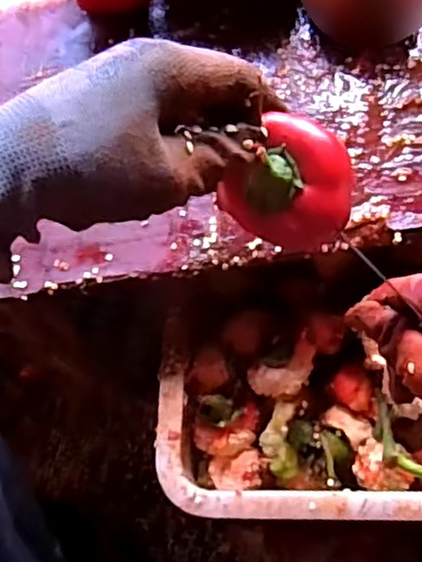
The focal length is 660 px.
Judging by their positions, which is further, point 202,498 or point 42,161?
point 202,498

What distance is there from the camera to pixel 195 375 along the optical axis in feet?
1.571

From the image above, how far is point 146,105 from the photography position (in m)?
0.238

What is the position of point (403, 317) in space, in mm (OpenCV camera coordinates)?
(98, 18, 330)

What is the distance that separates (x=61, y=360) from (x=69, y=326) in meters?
0.038

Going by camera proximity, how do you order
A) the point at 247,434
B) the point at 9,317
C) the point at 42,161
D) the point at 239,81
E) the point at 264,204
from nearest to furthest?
1. the point at 42,161
2. the point at 239,81
3. the point at 264,204
4. the point at 247,434
5. the point at 9,317

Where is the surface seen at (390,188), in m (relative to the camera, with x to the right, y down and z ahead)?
(0.120, -0.062, 0.428)

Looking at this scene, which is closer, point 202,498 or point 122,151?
point 122,151

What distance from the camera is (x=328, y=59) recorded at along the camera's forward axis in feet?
1.544

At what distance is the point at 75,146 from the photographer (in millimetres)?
229

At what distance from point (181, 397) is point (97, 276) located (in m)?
0.102

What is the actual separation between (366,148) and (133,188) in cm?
24.9

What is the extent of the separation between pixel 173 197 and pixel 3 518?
0.251 m

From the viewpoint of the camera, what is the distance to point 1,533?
0.398 m

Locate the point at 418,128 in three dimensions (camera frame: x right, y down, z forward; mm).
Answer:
(146, -107, 442)

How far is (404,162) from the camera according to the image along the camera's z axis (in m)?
0.434

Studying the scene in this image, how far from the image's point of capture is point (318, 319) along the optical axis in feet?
1.555

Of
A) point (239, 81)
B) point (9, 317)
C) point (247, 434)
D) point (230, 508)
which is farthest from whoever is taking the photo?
point (9, 317)

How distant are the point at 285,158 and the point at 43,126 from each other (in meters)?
0.114

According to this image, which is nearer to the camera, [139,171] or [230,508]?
[139,171]

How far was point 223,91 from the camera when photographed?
25.9 centimetres

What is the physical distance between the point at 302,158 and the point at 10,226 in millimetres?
131

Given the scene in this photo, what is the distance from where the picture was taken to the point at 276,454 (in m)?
0.457
